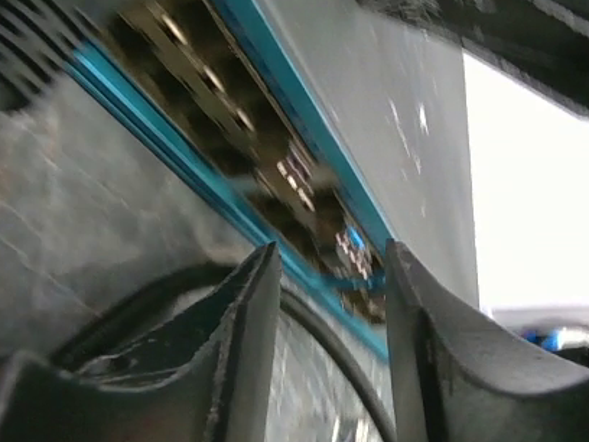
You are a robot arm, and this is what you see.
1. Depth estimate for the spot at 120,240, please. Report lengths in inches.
4.9in
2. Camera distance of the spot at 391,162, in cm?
17.9cm
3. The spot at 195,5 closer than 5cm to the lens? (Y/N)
N
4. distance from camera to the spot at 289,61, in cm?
10.7cm
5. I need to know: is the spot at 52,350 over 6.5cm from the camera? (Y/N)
Y
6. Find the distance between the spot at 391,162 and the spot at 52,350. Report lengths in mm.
113mm
